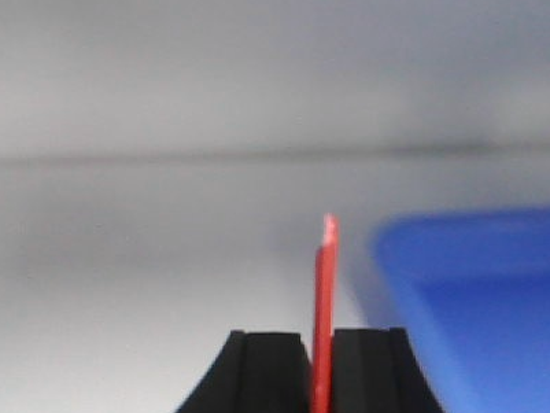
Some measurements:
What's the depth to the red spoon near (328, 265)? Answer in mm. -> 107
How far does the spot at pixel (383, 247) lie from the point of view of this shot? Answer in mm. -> 350
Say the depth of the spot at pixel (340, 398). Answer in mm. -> 94
